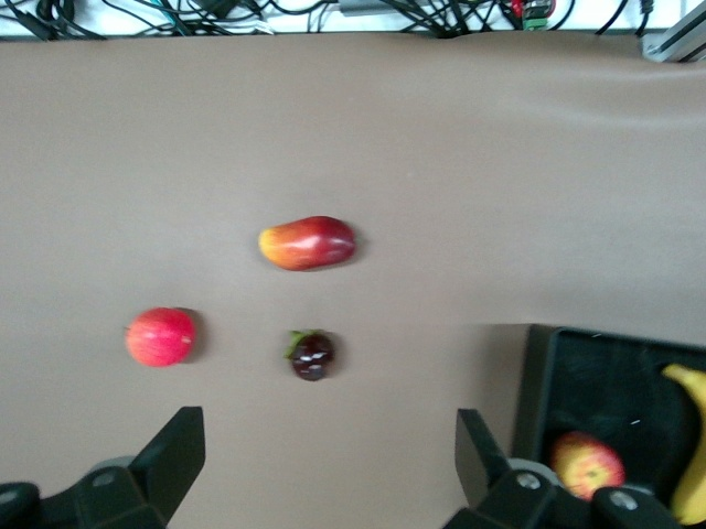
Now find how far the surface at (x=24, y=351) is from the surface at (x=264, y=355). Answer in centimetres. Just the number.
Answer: 34.8
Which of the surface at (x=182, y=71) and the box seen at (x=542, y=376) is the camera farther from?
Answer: surface at (x=182, y=71)
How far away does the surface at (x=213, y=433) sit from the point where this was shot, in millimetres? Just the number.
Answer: 586
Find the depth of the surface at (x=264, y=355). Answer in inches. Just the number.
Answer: 22.8
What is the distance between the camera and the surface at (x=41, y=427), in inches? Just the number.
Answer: 23.8
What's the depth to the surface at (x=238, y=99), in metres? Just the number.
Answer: 0.578
